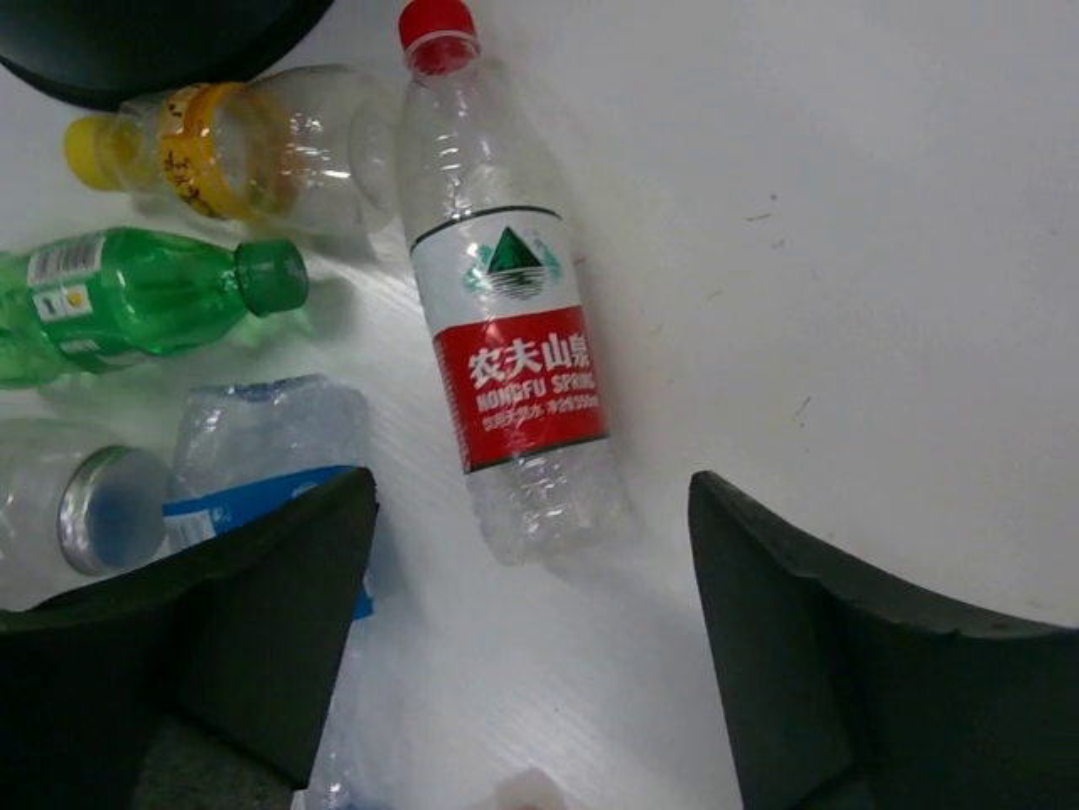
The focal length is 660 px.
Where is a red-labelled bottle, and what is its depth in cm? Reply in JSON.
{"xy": [481, 193], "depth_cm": 24.3}
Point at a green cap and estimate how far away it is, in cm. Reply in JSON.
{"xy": [272, 274], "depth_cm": 26.8}
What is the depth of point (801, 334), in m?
0.284
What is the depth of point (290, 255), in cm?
27.3
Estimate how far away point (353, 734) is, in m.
0.292
